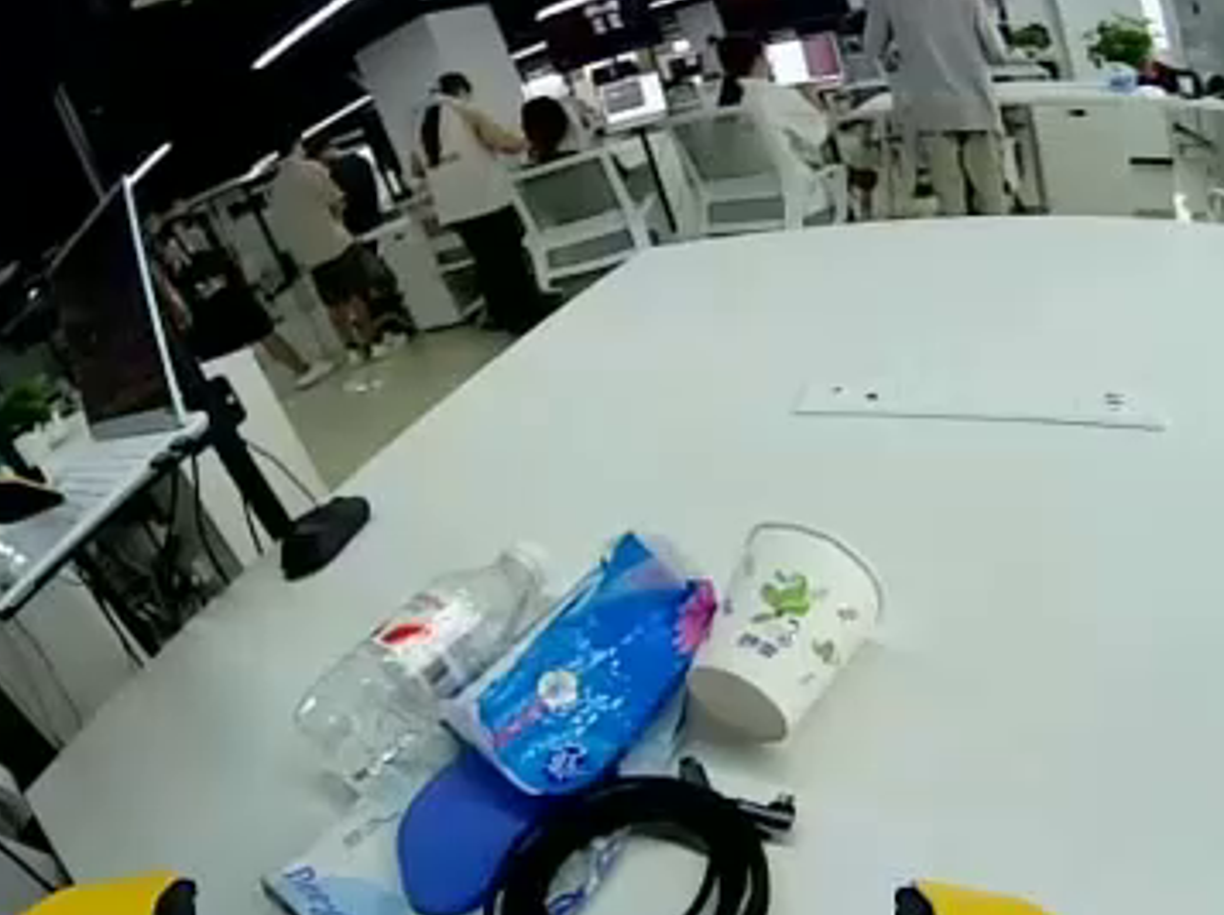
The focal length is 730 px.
If this photo is mirrored horizontally, which side of the paper cup will the small blue tissue packet at [557, 711] be on, right or left? right
Suppose someone rolled the small blue tissue packet at [557, 711] directly at the paper cup. Would it head toward the right or left of the photo? right
